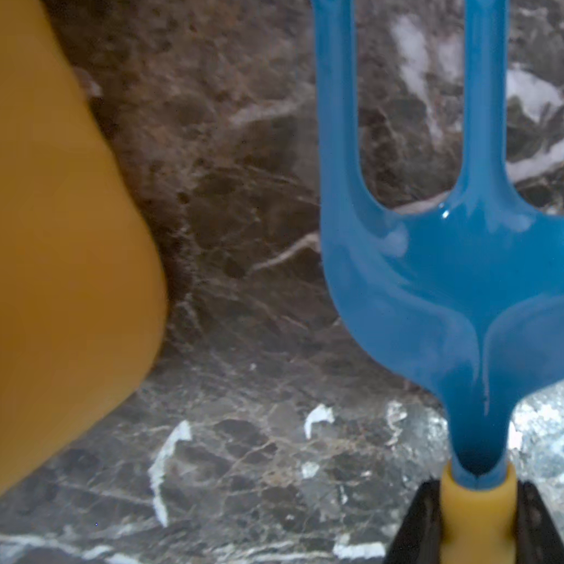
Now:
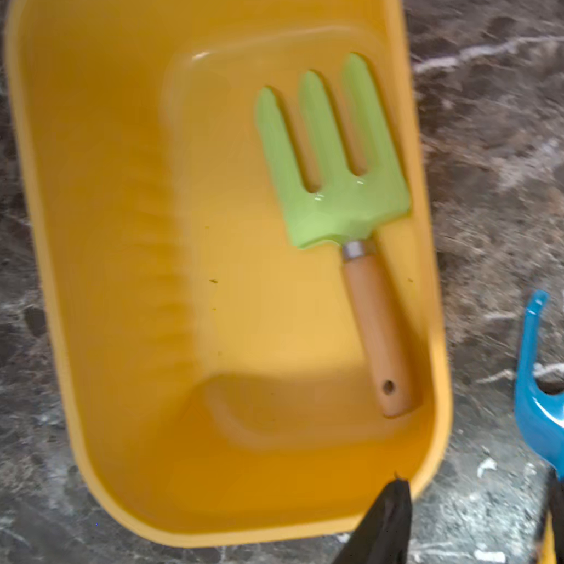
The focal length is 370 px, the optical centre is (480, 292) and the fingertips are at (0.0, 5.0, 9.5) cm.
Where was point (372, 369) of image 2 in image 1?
out of view
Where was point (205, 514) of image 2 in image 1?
out of view
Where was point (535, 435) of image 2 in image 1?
[395, 334]
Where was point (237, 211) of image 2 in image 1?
out of view
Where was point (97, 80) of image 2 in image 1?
out of view
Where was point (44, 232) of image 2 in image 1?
out of view
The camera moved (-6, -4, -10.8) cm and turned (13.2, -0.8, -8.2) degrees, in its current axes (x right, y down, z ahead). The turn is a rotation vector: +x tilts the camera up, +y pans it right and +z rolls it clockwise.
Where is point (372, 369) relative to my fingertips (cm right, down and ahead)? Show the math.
In image 1: out of view, so can't triangulate
Estimated depth ~ 18.4 cm
Right of the camera ~ -5.4 cm
Down from the camera ~ 3.6 cm
Offset = (right, down, depth) - fingertips = (-5.4, 3.6, 18.4) - (0.0, 5.0, 9.5) = (-5.4, -1.4, 8.9) cm
Between the fingers? no
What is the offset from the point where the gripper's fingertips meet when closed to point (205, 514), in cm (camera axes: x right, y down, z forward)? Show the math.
In image 1: out of view, so can't triangulate
Estimated depth ~ 16.5 cm
Right of the camera ~ -12.3 cm
Down from the camera ~ 9.3 cm
Offset = (right, down, depth) - fingertips = (-12.3, 9.3, 16.5) - (0.0, 5.0, 9.5) = (-12.3, 4.3, 7.0) cm
Between the fingers? no
